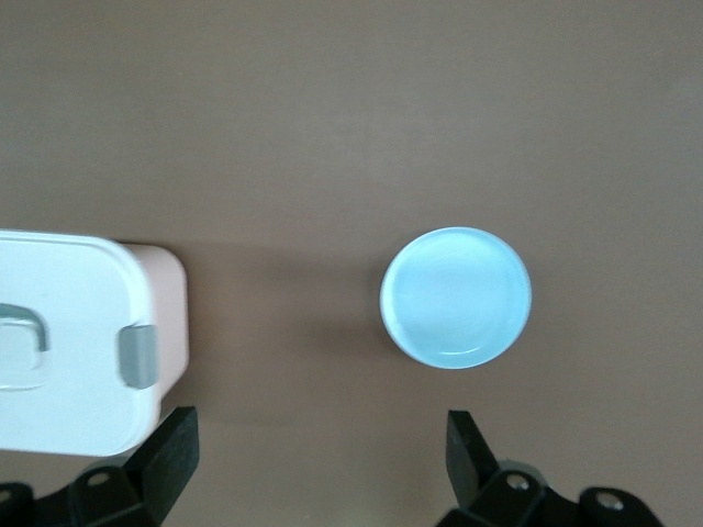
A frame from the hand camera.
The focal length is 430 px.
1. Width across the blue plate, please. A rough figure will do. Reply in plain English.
Around 191 mm across.
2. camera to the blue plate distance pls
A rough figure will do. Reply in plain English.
Maybe 550 mm.
